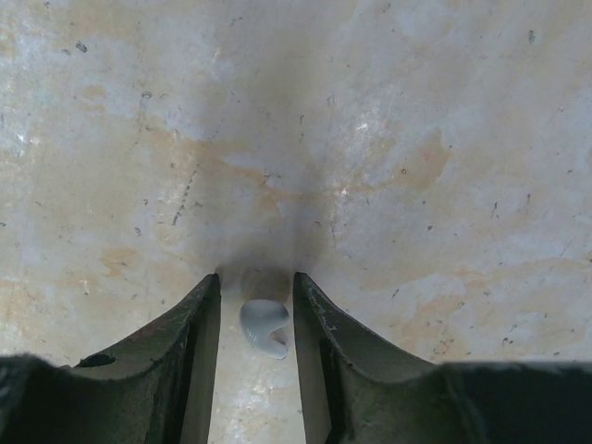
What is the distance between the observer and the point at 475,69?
125 millimetres

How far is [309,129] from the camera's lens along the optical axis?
128mm

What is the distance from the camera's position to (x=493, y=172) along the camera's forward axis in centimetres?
13.9

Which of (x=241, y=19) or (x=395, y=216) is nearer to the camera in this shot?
(x=241, y=19)

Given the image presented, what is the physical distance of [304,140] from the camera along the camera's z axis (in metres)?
0.130

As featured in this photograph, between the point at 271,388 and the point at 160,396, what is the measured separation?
12.8 cm

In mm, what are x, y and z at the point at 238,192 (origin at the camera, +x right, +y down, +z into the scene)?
(-20, -10, 135)

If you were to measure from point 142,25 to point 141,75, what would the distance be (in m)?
0.014

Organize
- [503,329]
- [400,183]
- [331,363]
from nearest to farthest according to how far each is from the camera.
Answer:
[331,363] < [400,183] < [503,329]

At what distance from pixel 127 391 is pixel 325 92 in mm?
103

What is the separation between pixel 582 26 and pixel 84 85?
5.86 inches

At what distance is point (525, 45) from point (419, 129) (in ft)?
0.124

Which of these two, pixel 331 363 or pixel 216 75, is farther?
pixel 216 75

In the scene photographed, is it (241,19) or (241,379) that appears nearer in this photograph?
(241,19)

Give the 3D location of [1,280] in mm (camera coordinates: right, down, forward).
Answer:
(-112, 22, 143)

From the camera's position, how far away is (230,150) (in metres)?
0.129

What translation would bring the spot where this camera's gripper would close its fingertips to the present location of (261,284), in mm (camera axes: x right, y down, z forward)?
(1, 2, 3)

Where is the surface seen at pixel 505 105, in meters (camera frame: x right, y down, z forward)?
(0.066, -0.037, 0.130)

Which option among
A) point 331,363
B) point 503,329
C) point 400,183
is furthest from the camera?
point 503,329

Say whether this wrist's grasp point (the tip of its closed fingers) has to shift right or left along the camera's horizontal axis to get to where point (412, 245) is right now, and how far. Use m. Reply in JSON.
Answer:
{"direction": "right", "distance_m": 0.057}

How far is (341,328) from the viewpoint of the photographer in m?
0.093

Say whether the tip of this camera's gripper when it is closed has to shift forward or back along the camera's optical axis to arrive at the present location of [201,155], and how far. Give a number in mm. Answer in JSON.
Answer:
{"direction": "back", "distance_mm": 19}

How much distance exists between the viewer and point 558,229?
0.493 feet

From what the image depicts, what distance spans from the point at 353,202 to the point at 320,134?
0.027m

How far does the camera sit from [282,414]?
7.14 inches

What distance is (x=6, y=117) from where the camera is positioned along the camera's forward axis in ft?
0.391

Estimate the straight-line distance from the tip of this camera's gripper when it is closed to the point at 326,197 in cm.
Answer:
4.0
